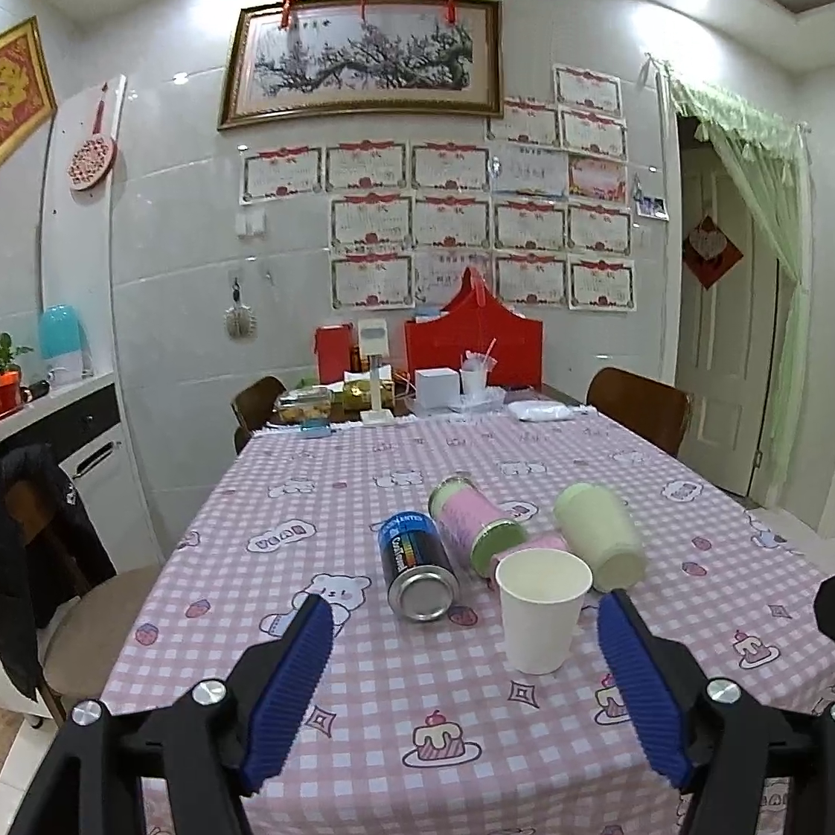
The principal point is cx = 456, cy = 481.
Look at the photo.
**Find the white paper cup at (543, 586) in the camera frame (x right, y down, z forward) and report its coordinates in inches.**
2.4, 3.2, 13.5

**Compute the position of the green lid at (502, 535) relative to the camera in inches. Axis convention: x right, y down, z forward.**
1.6, 2.2, 18.2

